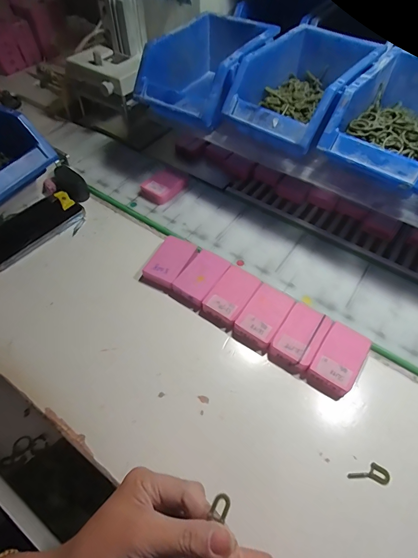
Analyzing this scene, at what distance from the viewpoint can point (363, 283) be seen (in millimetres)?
421

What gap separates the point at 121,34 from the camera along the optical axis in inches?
21.08

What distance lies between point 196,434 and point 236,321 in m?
0.12

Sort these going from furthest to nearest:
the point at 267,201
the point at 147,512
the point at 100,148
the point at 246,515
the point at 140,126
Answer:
1. the point at 140,126
2. the point at 100,148
3. the point at 267,201
4. the point at 246,515
5. the point at 147,512

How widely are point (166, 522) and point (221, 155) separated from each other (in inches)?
20.24

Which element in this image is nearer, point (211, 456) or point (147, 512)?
point (147, 512)

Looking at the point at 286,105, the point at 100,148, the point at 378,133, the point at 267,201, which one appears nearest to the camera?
the point at 378,133

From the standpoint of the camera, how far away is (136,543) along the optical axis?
21.1 centimetres

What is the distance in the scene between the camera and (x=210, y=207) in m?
0.50

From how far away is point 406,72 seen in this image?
16.18 inches

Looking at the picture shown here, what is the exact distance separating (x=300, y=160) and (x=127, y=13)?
1.227 feet

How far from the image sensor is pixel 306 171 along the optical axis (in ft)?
1.30

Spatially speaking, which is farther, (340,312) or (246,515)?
(340,312)

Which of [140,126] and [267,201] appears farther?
[140,126]

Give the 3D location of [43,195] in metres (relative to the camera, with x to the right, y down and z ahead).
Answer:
(-0.258, -0.130, 0.515)

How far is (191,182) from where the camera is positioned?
538 millimetres

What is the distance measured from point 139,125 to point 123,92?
0.13m

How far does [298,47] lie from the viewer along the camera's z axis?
0.46m

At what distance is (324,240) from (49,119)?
609 millimetres

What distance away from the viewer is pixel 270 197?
1.740 feet

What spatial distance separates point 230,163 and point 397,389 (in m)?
0.41

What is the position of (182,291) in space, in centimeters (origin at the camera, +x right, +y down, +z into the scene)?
(-3.2, 1.5, 40.2)

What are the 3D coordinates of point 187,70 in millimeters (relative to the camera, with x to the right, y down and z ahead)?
(-32, -306, 486)
